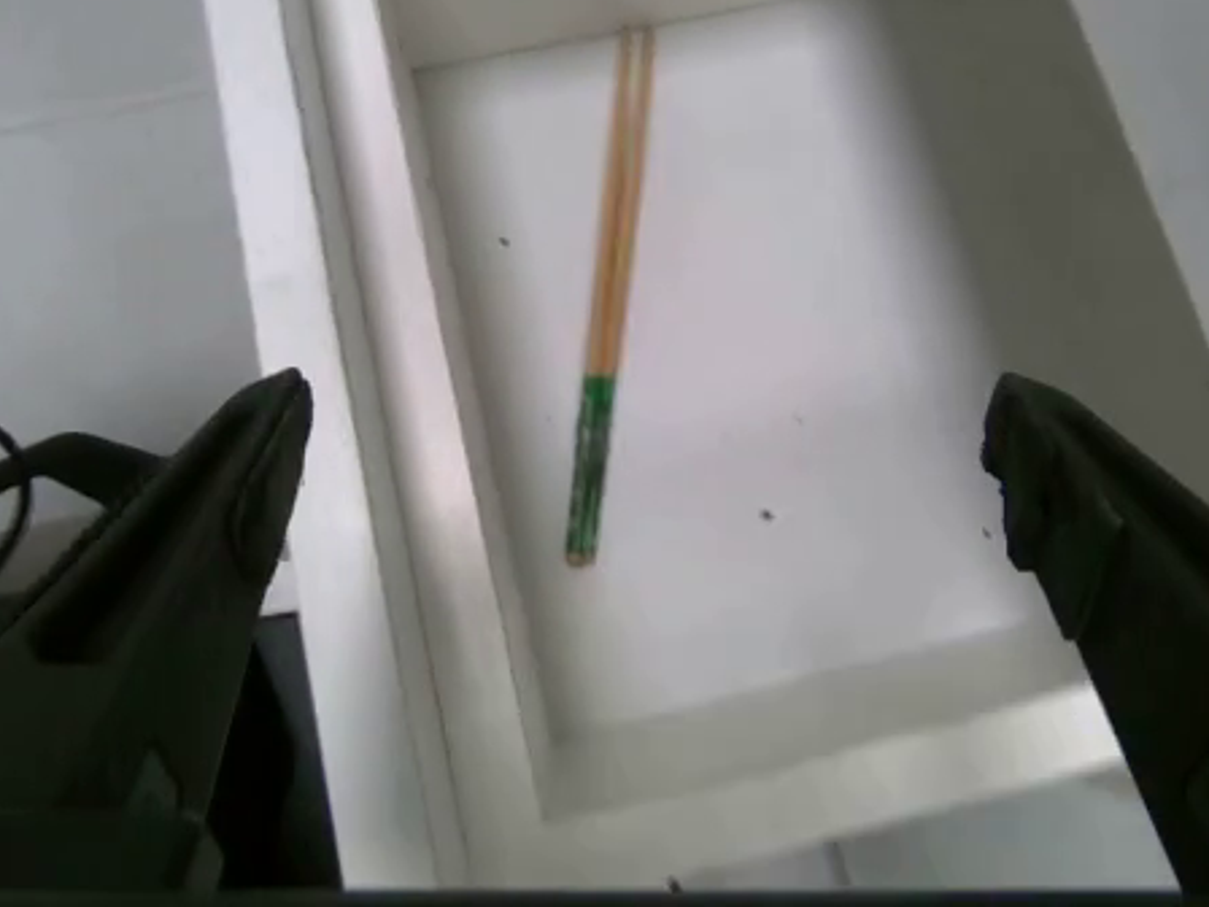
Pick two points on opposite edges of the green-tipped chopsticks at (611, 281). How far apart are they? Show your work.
True span ≈ 23.6 cm
Opposite edges: (580, 566), (639, 29)
Span in the image = √((639 − 580)² + (566 − 29)²) = 540 px
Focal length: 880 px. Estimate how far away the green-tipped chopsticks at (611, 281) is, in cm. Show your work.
Depth = focal length × true span / span in the image = 880 × 23.6 / 540 = 38.5 cm
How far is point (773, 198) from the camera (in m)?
0.373
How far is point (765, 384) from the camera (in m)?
0.356
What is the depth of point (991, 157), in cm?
37.5
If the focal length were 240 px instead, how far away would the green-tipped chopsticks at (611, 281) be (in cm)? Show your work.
Depth = focal length × true span / span in the image = 240 × 23.6 / 540 = 10.5 cm
